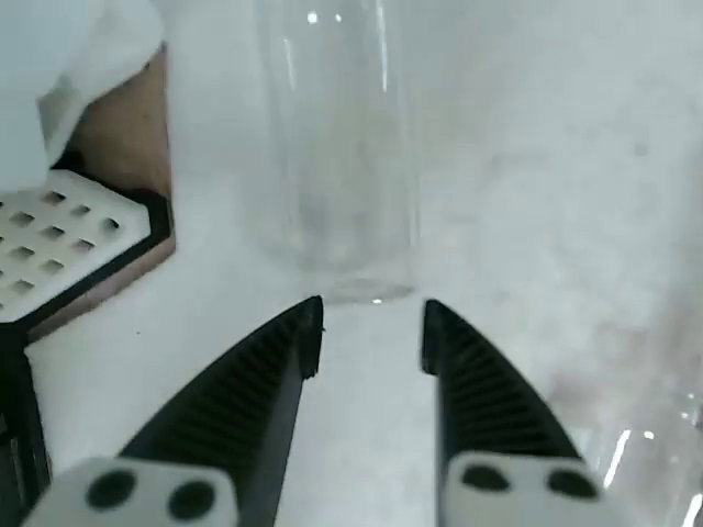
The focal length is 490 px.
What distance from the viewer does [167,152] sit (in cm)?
16.5

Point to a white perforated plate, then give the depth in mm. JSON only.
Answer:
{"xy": [54, 231], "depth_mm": 158}

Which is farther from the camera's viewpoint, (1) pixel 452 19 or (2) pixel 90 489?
(1) pixel 452 19

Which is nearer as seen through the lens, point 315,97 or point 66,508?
point 66,508

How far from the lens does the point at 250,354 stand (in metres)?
0.11

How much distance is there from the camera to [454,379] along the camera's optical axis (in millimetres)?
103

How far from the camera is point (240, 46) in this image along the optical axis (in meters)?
0.16

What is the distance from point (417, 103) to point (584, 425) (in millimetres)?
141

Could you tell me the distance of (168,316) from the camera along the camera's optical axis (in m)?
0.17

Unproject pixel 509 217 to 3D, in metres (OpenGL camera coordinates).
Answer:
(0.054, 0.017, -0.182)

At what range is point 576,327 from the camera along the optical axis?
192 mm

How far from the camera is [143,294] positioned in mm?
171

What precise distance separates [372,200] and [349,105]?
0.03 metres

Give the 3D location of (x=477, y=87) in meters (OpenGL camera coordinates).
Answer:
(0.040, 0.062, -0.174)

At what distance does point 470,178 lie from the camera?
0.584 ft

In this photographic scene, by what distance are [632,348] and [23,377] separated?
22.3cm

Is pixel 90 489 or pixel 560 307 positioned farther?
pixel 560 307

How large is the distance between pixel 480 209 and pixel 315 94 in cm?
7.1
